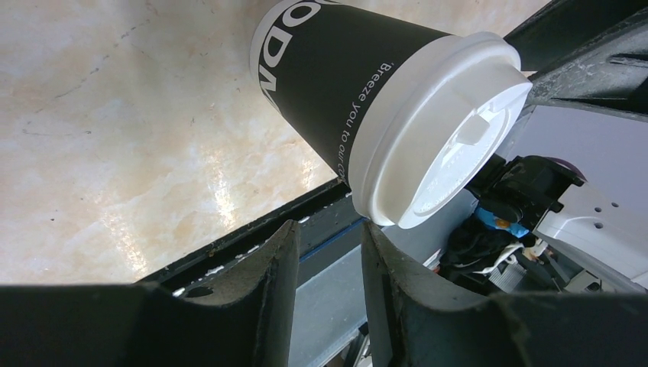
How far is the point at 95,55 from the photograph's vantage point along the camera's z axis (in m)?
0.134

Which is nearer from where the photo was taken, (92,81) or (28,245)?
(92,81)

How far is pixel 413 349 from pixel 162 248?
0.678 ft

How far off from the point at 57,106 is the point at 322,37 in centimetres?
11.7

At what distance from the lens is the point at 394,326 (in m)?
0.077

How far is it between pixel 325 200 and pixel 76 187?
21.3cm

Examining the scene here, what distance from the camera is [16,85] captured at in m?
0.123

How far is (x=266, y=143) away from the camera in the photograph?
0.229 meters

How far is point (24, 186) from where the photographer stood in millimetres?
144

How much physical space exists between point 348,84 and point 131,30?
94mm

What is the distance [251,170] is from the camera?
23.5 centimetres

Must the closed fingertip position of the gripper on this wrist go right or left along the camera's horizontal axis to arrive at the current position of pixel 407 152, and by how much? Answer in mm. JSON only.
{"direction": "right", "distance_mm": 28}

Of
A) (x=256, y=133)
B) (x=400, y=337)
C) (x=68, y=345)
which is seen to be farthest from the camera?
(x=256, y=133)

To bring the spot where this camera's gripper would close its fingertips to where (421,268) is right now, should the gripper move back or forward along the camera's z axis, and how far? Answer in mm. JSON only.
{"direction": "back", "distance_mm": 60}

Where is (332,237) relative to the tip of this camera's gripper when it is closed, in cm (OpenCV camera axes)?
(0.3, 4.4, 24.0)

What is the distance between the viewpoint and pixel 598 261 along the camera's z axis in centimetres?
37.4

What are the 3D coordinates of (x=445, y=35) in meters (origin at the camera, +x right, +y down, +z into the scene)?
(0.045, -0.057, 0.127)

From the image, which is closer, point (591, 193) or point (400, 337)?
point (400, 337)

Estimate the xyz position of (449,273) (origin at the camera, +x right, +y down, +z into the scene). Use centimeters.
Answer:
(35.0, 26.1, 95.7)

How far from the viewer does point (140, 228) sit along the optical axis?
0.200m

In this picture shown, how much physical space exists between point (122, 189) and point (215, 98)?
70 mm

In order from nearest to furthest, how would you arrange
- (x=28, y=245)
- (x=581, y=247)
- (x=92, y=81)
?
(x=92, y=81) → (x=28, y=245) → (x=581, y=247)

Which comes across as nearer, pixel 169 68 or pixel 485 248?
pixel 169 68

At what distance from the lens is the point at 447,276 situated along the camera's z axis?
38.02 inches

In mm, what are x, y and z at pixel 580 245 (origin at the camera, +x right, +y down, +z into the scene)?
(293, 72, 381)

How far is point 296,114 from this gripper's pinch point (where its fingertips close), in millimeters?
57

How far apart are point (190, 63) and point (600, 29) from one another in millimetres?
203
